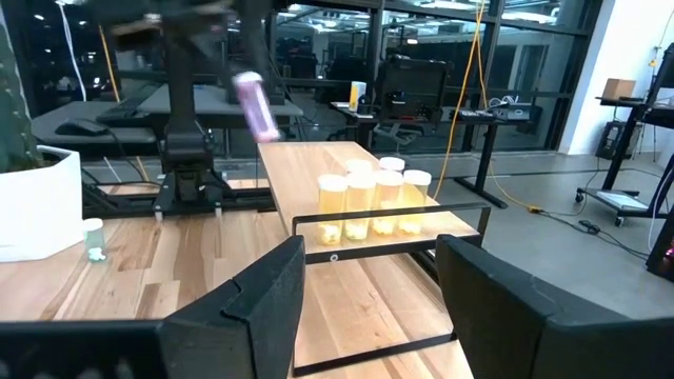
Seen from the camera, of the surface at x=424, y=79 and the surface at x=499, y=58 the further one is the surface at x=499, y=58.
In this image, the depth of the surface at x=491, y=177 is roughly 372 centimetres.
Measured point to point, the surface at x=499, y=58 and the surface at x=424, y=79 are 243 centimetres apart.
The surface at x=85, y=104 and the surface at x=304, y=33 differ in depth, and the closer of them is the surface at x=85, y=104.
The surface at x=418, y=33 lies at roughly 361 centimetres from the camera.
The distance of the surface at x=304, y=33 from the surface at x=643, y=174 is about 403 centimetres.
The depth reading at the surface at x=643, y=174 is 381 centimetres.
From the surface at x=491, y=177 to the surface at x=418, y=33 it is 174 centimetres.
